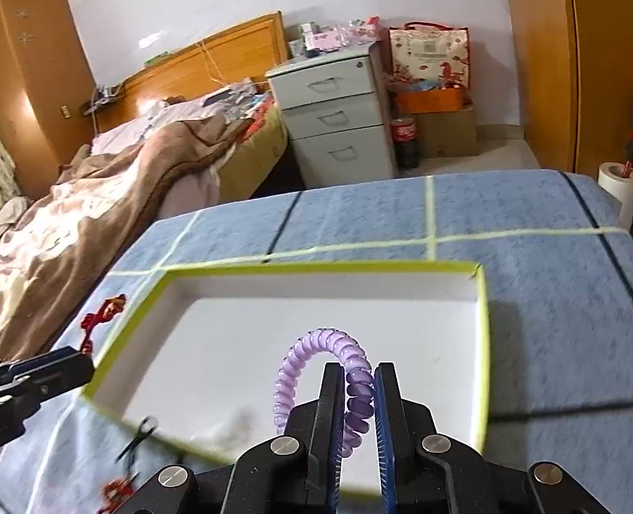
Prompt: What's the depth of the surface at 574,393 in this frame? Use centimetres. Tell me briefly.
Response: The surface at 574,393 appears at a camera distance of 15.6 centimetres.

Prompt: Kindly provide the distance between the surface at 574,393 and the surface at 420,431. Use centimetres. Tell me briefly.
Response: The estimated distance from the surface at 420,431 to the surface at 574,393 is 14.9 centimetres.

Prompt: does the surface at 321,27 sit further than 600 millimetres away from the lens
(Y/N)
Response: Y

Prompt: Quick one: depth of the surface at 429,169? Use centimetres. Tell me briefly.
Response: From where the picture was taken, the surface at 429,169 is about 148.6 centimetres away.

